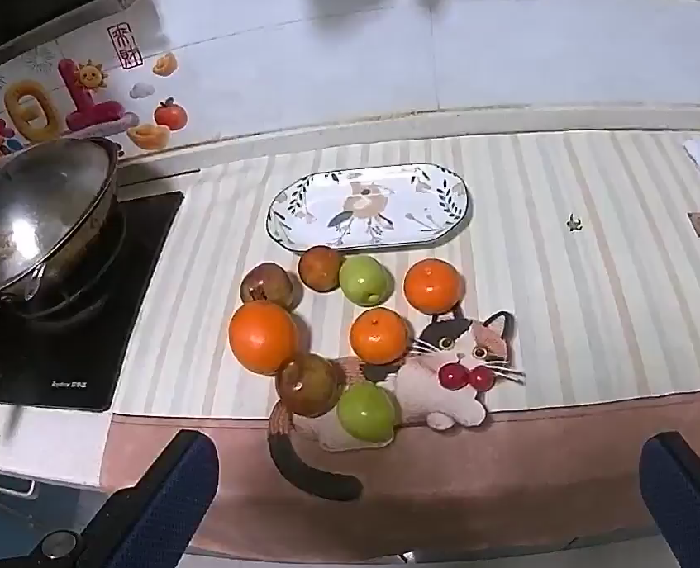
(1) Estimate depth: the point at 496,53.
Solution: 68.6 centimeters
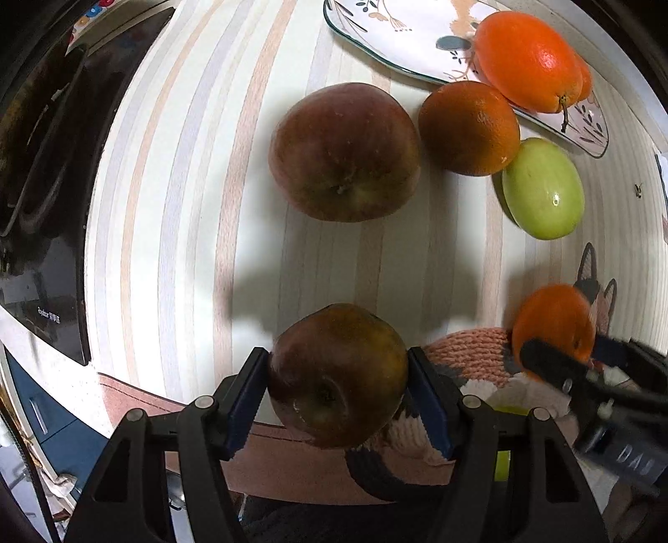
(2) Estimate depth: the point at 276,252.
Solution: 13.6 centimeters
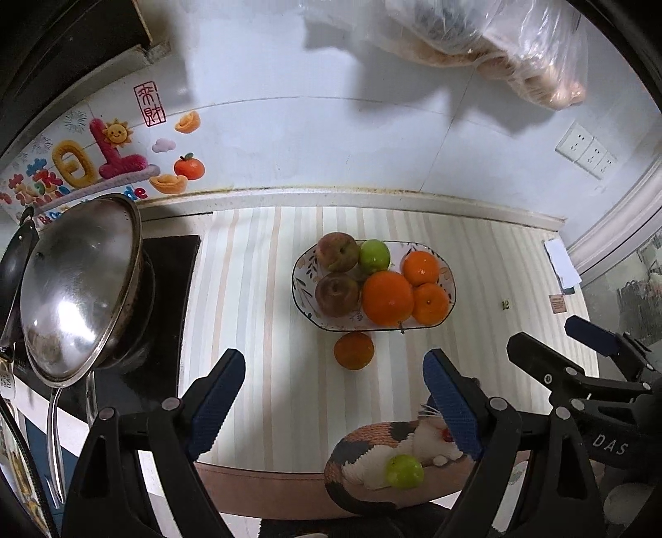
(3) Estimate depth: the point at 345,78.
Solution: 26.2 centimeters
